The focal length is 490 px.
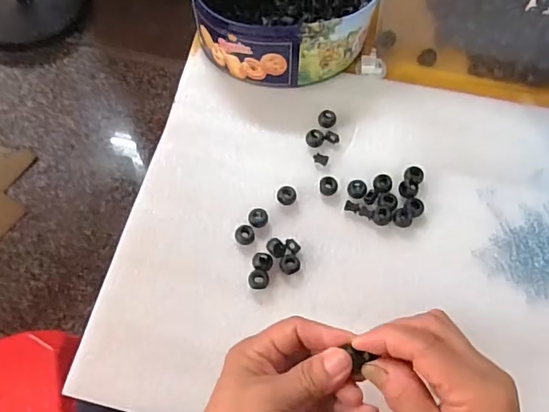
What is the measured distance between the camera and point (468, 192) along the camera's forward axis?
0.469 meters

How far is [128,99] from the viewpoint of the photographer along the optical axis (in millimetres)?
1189

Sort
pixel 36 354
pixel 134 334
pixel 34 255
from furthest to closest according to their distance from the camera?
pixel 34 255, pixel 36 354, pixel 134 334

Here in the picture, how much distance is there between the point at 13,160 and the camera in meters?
1.083

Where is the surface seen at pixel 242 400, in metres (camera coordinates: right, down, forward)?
(-0.019, 0.114, 0.284)

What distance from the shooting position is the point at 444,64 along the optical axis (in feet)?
1.791

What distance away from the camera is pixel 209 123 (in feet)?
1.629

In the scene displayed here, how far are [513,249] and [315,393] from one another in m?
0.250

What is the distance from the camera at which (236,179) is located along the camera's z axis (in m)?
0.473

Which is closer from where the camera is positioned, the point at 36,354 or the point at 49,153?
the point at 36,354

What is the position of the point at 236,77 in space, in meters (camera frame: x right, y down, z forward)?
(-0.041, -0.135, 0.525)

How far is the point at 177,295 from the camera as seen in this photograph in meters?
0.419

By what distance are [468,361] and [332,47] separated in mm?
335

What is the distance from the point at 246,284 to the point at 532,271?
24.5 centimetres

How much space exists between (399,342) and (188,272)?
213mm

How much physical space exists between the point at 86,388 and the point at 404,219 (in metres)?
0.303

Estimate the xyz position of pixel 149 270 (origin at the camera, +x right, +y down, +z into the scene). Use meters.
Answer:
(-0.108, 0.056, 0.422)

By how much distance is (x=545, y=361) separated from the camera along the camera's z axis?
415 millimetres

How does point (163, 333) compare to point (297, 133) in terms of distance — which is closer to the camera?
point (163, 333)

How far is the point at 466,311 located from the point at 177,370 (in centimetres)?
24.9

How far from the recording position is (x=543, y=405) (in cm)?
40.5

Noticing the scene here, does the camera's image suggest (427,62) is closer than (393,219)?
No

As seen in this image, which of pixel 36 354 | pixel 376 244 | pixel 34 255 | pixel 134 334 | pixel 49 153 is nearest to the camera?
pixel 134 334
